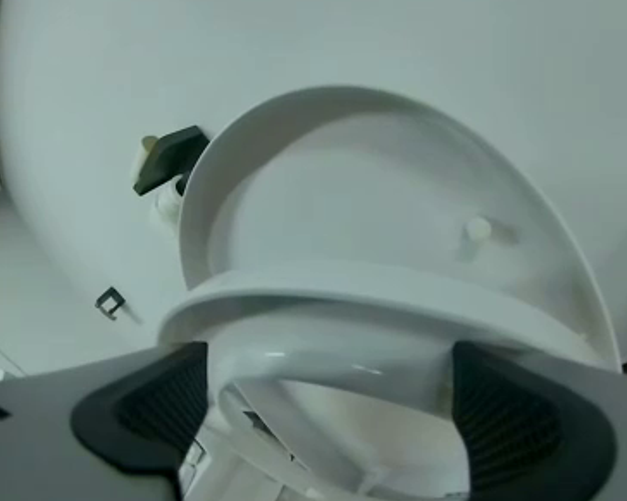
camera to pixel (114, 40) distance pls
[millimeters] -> 377 millimeters.
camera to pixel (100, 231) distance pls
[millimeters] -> 853 millimeters.
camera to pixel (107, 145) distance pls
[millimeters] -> 567 millimeters.
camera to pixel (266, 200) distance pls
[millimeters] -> 229 millimeters.
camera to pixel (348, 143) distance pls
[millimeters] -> 178 millimeters.
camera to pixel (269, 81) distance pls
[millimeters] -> 342 millimeters.
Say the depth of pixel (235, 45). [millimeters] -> 323 millimeters.
